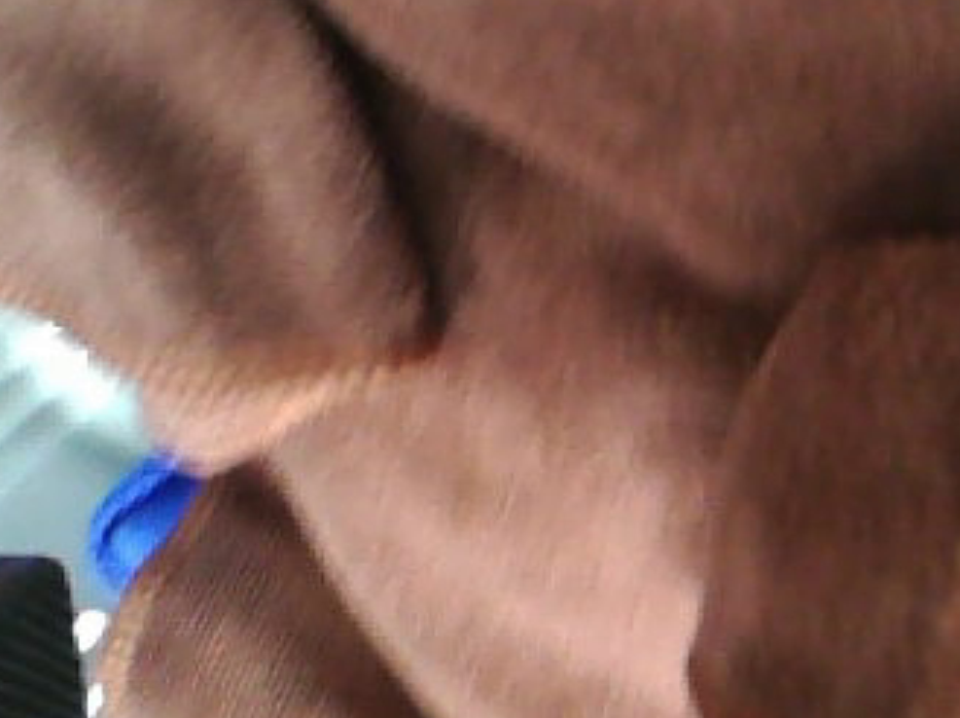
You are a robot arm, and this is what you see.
The gripper is lined up with the brown towel @ (614, 220) once it moves 4 mm right and 27 mm up.
The forward offset of the brown towel @ (614, 220) from the gripper's fingertips along the approach axis is 30 mm.
